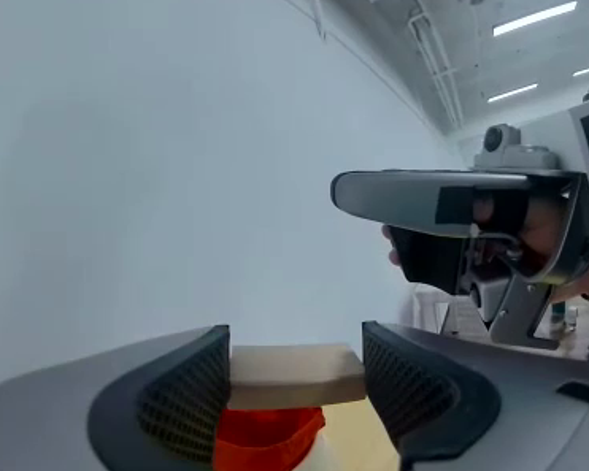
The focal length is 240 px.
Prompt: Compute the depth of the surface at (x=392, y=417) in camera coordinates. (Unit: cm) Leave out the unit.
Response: 7.2

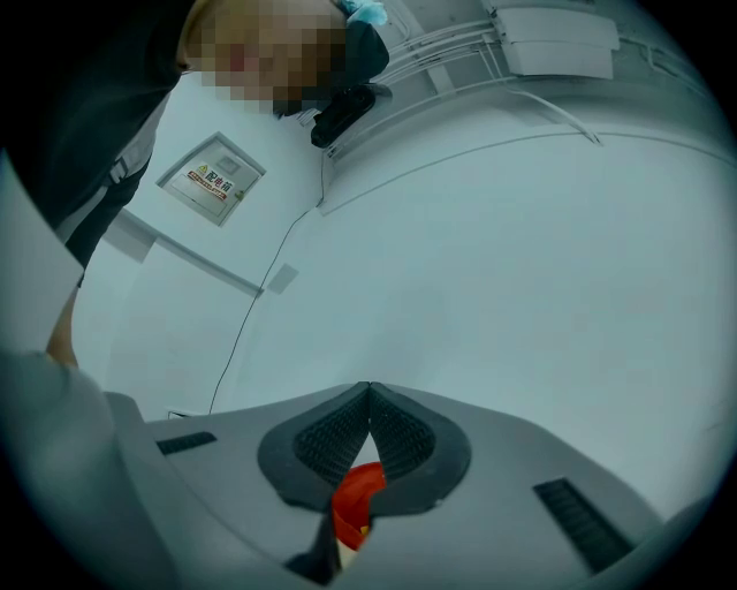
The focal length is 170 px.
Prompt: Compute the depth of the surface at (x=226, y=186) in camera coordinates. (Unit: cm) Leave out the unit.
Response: 77.0

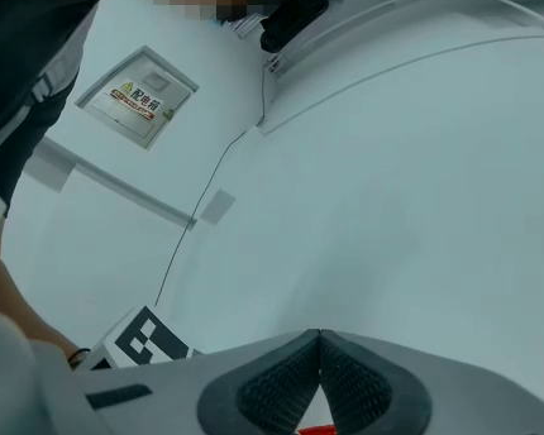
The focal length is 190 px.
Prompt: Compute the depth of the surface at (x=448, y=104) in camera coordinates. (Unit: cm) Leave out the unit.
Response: 35.4

